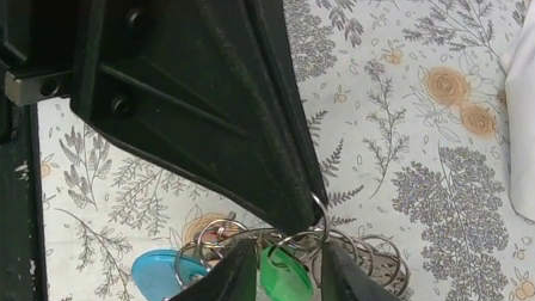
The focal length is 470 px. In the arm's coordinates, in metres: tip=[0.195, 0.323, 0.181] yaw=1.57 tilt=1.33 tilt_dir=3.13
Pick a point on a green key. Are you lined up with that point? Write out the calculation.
Green key: pixel (287, 282)
Where the gripper would land if lowered straight down: (285, 270)
Error right in the picture ≈ 0.001 m
Error up in the picture ≈ -0.004 m
Picture right, in the arm's axes = (cos(yaw), sin(yaw)) = (cos(1.57), sin(1.57)) = (0.001, 1.000)
Picture up, in the arm's axes = (-sin(yaw), cos(yaw)) = (-1.000, 0.001)
Move = error right · picture right + error up · picture up = 0.001 · (0.001, 1.000) + (-0.004) · (-1.000, 0.001) = (0.004, 0.001) m
Target = tip + move = (0.195, 0.323) + (0.004, 0.001) = (0.199, 0.324) m
Distance to move = √(0.004² + 0.001²) = 0.004 m
Lined up (within 0.02 m)? 0.004 < 0.02, so yes
